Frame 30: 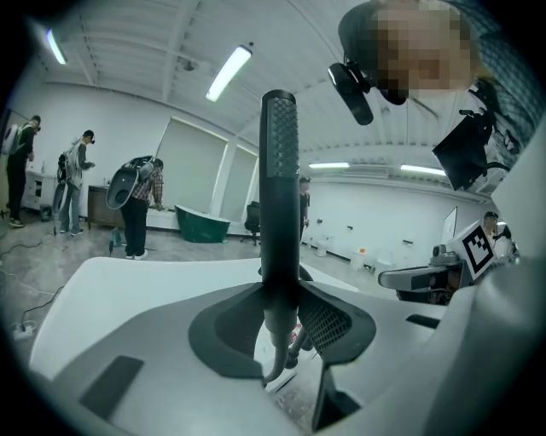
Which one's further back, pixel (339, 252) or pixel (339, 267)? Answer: pixel (339, 252)
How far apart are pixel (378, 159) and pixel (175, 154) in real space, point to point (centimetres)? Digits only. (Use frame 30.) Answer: 488
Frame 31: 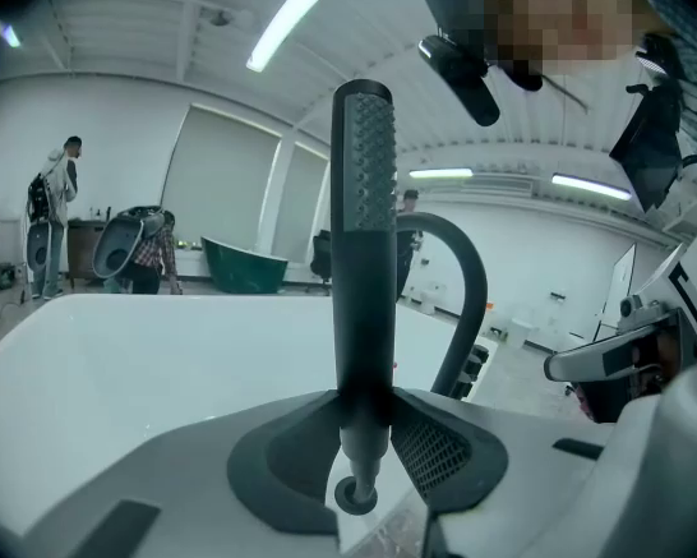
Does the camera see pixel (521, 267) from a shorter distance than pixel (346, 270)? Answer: No
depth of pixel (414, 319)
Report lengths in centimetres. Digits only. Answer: 101
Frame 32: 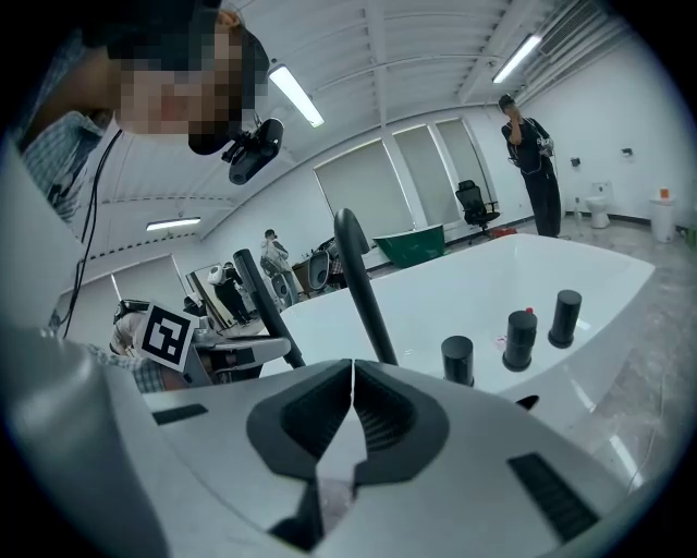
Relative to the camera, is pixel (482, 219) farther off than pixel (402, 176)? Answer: No
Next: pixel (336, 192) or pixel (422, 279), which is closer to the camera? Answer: pixel (422, 279)
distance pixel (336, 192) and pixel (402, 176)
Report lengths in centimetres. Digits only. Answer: 138
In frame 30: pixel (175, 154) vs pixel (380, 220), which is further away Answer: pixel (380, 220)
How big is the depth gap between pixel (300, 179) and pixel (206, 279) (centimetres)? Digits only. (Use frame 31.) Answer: 71
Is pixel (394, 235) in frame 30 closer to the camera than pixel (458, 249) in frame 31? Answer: No
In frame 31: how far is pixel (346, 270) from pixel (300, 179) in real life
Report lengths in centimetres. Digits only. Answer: 378
